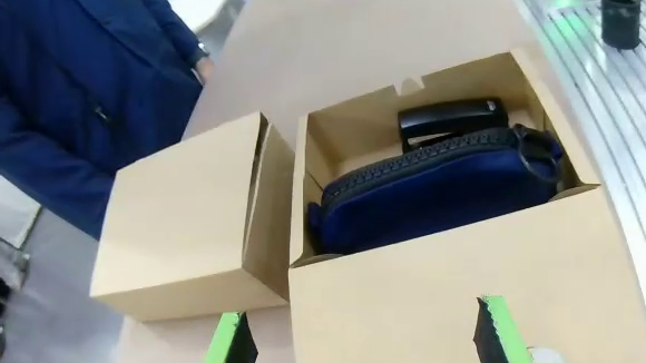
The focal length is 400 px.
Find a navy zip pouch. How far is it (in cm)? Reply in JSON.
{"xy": [486, 174], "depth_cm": 28.3}
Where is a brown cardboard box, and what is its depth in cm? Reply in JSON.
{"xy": [198, 248], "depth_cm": 35.1}
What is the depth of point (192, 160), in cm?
41.7
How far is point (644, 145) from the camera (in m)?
0.47
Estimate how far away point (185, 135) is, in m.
0.66
